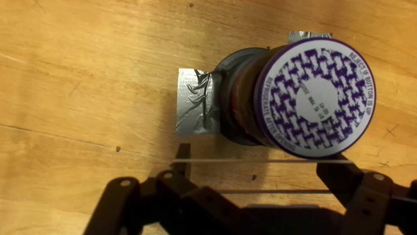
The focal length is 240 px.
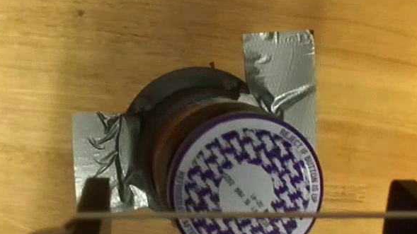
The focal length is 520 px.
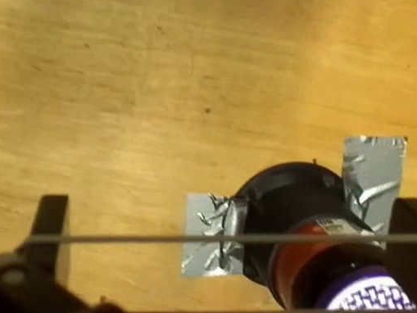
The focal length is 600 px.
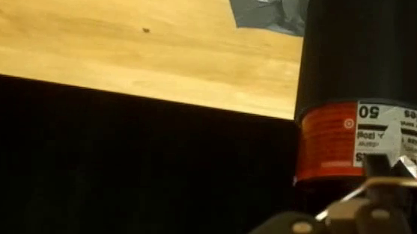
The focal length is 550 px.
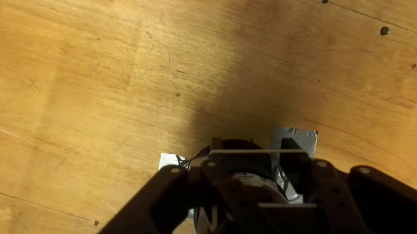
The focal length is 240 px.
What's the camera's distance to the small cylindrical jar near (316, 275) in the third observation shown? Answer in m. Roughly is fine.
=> 0.36m
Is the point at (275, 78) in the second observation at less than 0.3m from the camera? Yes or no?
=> No
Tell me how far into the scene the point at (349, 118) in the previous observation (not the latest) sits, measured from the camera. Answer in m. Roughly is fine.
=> 0.23m
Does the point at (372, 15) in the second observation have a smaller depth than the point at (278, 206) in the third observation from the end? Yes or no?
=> Yes
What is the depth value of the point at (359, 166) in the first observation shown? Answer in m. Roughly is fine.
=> 0.28m
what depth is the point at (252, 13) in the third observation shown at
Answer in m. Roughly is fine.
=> 0.43m
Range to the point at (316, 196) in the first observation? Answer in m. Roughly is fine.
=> 0.28m
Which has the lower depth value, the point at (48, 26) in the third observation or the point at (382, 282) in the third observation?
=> The point at (382, 282) in the third observation
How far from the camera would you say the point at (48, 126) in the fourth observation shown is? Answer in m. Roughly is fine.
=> 0.74m
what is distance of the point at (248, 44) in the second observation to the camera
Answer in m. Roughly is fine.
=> 0.35m
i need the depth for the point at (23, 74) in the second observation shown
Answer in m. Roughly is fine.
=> 0.33m
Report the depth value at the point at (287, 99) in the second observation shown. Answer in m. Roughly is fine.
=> 0.36m
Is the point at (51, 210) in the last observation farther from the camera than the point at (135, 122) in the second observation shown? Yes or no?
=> No
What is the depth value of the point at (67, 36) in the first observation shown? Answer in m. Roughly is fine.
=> 0.24m
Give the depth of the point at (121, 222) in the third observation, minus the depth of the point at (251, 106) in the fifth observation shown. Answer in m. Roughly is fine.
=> 0.20m
